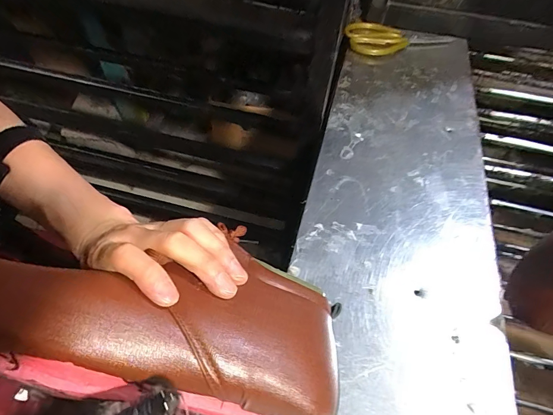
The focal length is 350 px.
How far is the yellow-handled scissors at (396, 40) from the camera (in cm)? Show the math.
Edges: (345, 27), (452, 41)
Actual span across the line of sight ≈ 19.1 cm
Apparent span = √((452 − 345)² + (41 − 27)²) = 108 px
Depth = focal length × actual span ÷ apparent span = 350 × 19.1 ÷ 108 = 61.9 cm
